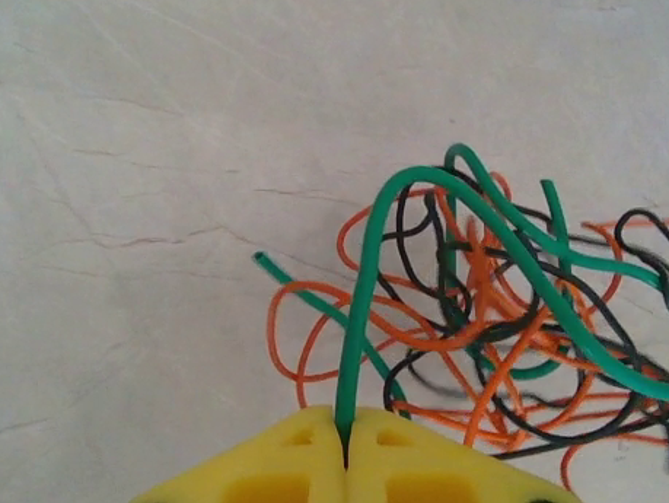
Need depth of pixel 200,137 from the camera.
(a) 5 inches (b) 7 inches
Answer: b
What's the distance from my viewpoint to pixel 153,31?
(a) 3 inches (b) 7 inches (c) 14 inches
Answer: b
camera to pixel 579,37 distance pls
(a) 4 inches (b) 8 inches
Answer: b
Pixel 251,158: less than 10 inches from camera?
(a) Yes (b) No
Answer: a
